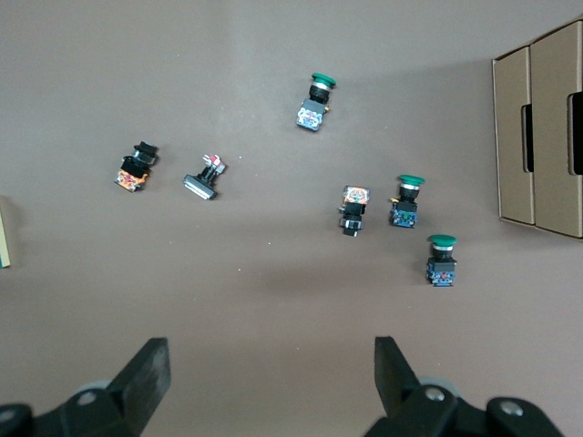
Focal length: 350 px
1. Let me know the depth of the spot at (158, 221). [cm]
57.7cm
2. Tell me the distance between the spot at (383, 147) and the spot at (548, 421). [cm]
49.1cm
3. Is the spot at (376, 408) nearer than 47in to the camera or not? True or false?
true
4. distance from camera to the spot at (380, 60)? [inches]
20.8in
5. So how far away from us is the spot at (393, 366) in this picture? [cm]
12.2cm
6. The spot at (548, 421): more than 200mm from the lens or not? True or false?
false
